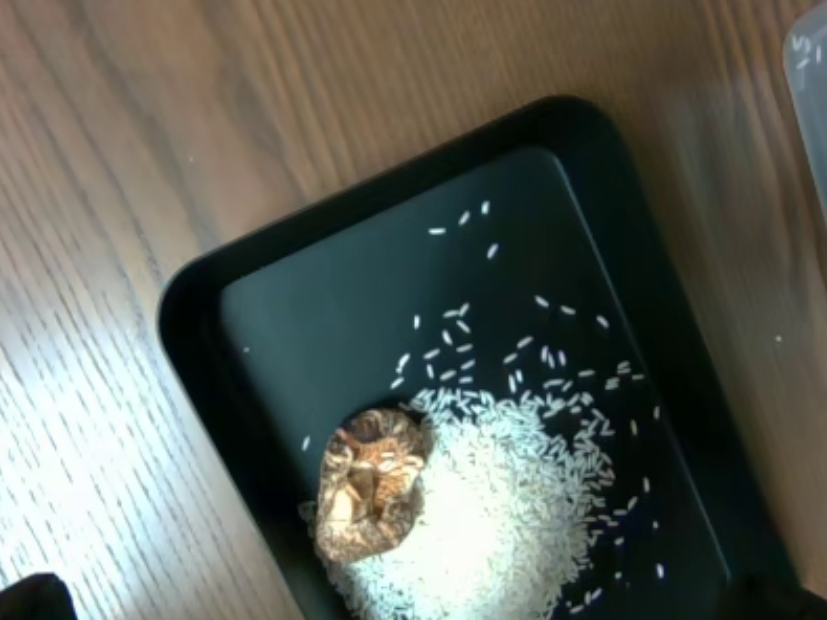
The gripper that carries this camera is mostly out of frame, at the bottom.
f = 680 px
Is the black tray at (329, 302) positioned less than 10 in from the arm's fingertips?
yes
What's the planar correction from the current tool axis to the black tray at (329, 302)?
1.1 in left / 1.2 in down
